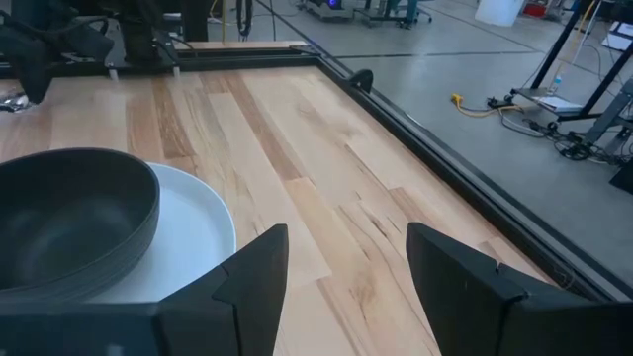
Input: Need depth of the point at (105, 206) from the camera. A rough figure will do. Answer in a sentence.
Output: The depth is 31 centimetres.
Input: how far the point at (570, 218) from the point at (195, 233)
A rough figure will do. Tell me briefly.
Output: Somewhere around 216 centimetres.
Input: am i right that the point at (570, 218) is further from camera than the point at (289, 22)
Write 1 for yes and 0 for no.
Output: 0
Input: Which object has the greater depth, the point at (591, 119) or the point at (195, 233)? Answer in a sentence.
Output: The farther one is the point at (591, 119).
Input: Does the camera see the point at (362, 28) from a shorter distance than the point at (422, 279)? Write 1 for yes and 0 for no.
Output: 0
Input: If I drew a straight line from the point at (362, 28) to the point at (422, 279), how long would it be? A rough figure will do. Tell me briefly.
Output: Looks like 481 centimetres.
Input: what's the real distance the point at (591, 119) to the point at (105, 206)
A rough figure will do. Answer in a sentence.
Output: It comes to 365 centimetres.
